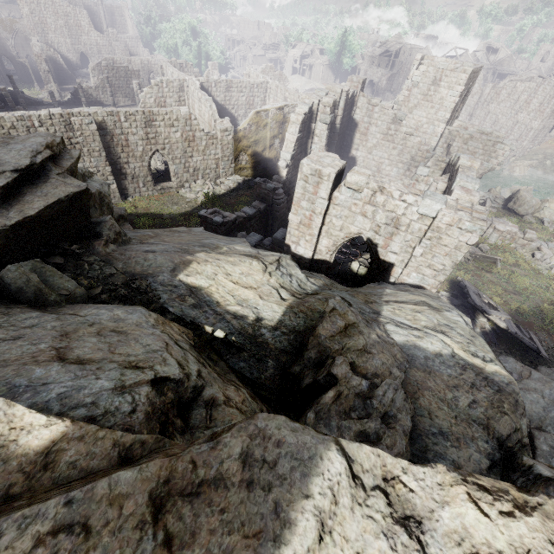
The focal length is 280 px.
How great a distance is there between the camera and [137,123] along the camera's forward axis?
2023cm

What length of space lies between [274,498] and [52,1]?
85.3m

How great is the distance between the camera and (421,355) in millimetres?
4906

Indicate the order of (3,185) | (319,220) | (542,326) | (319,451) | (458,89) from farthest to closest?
1. (458,89)
2. (542,326)
3. (319,220)
4. (3,185)
5. (319,451)

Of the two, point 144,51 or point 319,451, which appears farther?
point 144,51

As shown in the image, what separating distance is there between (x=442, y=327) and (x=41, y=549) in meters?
6.18

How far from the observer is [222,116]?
31969 mm

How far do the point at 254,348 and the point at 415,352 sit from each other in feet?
9.40

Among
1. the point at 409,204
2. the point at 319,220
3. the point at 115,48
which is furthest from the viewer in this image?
the point at 115,48

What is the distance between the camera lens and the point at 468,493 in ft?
5.96

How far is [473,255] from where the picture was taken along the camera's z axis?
1908cm

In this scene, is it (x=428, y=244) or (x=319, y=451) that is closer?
(x=319, y=451)

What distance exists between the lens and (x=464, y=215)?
820 centimetres

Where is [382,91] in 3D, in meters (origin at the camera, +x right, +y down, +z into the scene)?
(24.22, -42.75, 63.78)

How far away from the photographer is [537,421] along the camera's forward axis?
32.2 feet

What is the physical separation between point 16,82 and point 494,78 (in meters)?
118

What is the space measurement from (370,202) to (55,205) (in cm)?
855

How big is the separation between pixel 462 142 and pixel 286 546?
34155 mm

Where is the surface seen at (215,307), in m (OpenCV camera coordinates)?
(-1.19, 0.59, 5.31)

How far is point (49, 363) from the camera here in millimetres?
2789

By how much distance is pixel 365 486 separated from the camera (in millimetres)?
1723

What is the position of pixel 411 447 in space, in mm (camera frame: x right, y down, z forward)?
(1892, 2391, 3895)

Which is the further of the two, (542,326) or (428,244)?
(542,326)
